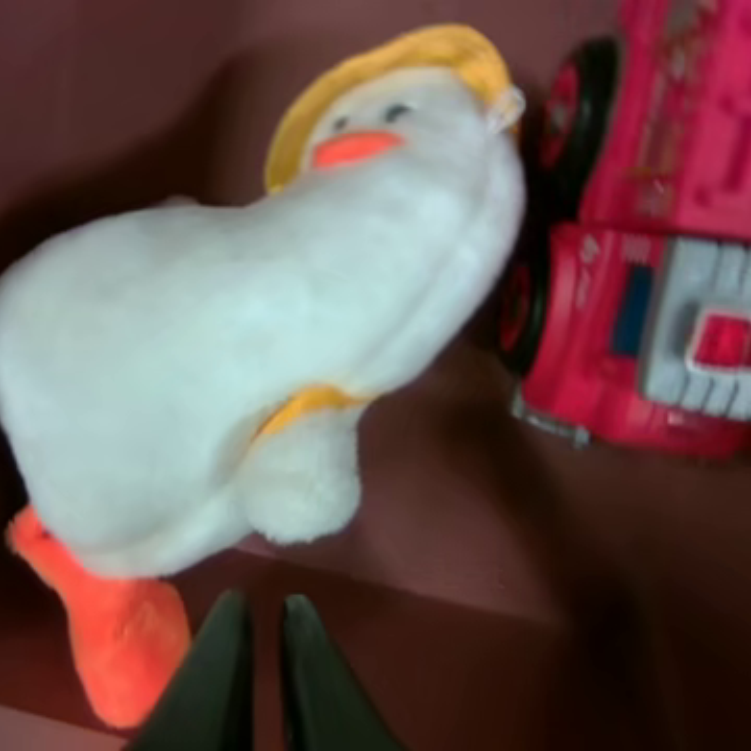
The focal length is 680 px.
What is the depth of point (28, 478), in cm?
13.3
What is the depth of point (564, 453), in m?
0.185
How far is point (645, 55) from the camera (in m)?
0.118
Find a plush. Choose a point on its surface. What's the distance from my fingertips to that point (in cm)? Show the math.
Where the fingertips would meet: pixel (276, 621), depth ≈ 9.5 cm
Plush: pixel (203, 332), depth ≈ 11.6 cm
Ahead = object depth - fingertip depth = 11.6 - 9.5 = 2.1 cm
Right of the fingertips ≈ -1.2 cm
Down from the fingertips ≈ -4.2 cm
Total distance = √(ahead² + right² + down²) = √(2.1² + (-1.2)² + (-4.2)²) = 4.8 cm
